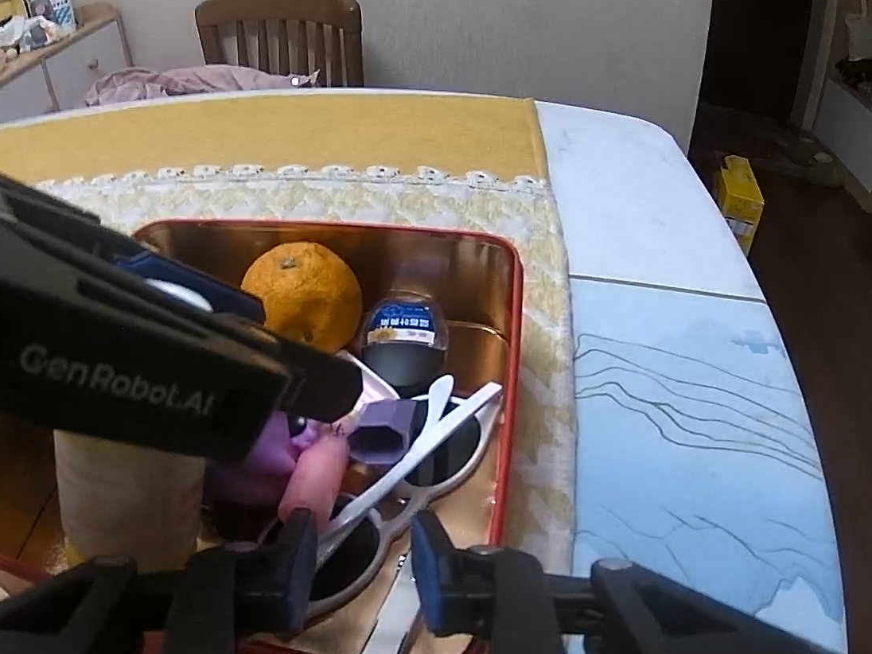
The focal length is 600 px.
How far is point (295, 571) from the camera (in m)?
0.10
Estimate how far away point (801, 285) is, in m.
1.42
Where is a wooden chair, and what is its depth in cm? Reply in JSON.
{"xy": [279, 33], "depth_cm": 107.0}
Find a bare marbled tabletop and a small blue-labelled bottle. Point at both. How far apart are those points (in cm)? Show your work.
Bare marbled tabletop: at (681, 415), depth ≈ 25.0 cm
Small blue-labelled bottle: at (406, 328), depth ≈ 26.1 cm
Offset across the image ≈ 13.6 cm
Depth offset = 26.1 - 25.0 = 1.1 cm
Distance = √(offset across the image² + depth offset²) = √(13.6² + 1.1²) = 13.6 cm
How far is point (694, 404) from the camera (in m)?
0.25
